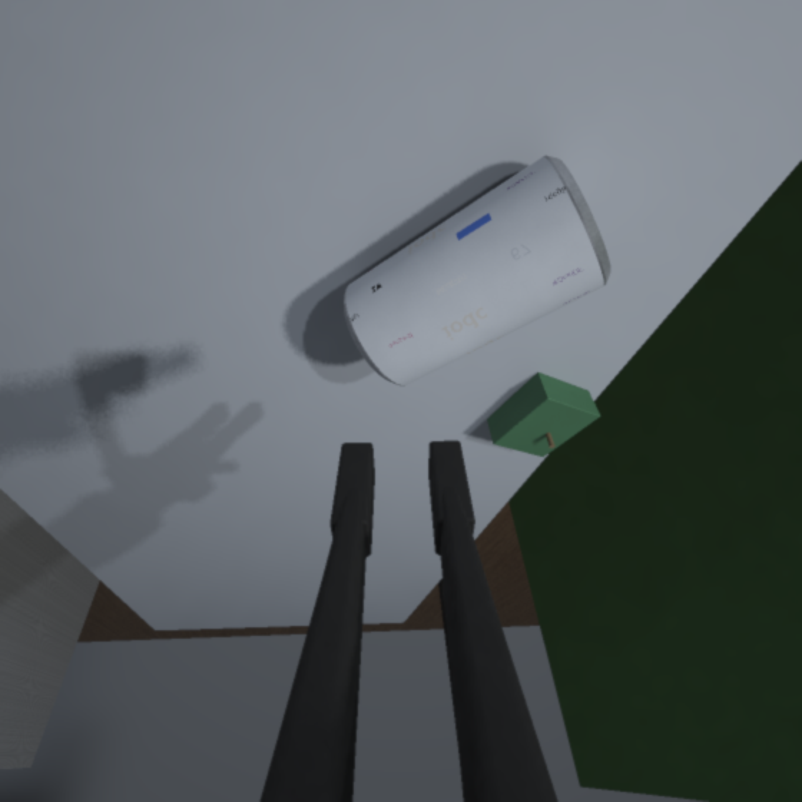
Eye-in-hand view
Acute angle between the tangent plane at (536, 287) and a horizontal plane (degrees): 7
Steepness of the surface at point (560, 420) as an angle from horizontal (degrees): 0
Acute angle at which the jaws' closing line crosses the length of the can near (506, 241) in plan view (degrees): 34
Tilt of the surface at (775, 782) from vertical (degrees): 0
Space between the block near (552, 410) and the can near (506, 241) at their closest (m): 0.098
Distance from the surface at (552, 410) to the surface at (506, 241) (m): 0.177
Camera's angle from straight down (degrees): 51
